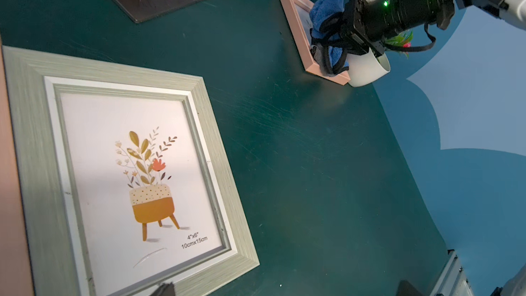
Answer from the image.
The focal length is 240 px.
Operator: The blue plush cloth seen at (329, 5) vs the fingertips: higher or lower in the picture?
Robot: higher
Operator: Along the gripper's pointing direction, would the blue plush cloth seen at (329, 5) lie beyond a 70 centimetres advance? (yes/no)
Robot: no
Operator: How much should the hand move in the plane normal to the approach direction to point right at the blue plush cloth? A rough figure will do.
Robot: right: 8 centimetres, up: 10 centimetres
